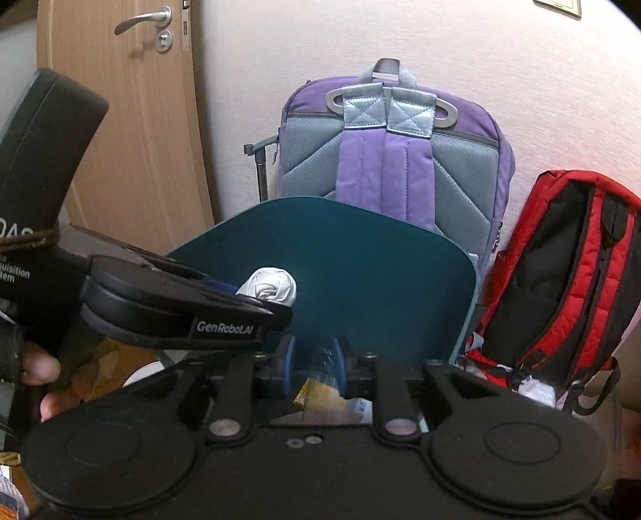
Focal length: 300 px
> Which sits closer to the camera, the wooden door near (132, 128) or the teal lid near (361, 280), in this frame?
It's the teal lid.
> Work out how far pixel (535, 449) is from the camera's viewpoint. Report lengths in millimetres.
Somewhere near 40 millimeters.
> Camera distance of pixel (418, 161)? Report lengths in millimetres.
Approximately 278 millimeters.
